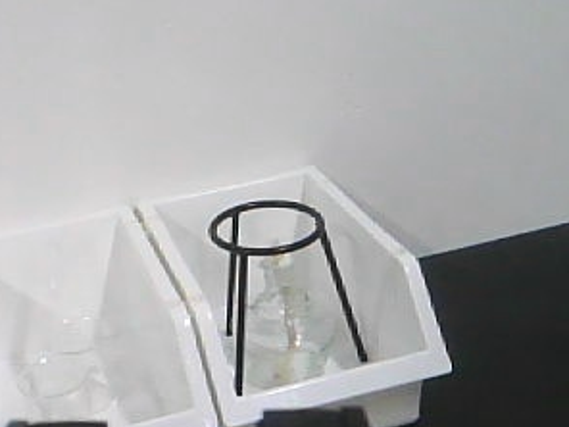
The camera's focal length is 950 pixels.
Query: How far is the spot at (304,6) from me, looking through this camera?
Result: Roughly 0.757 metres.
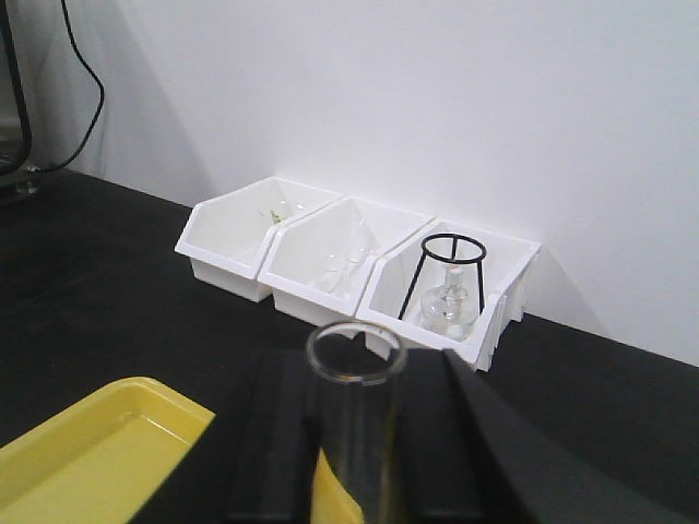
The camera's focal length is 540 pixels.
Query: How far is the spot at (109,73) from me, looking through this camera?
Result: Roughly 1.114 metres.
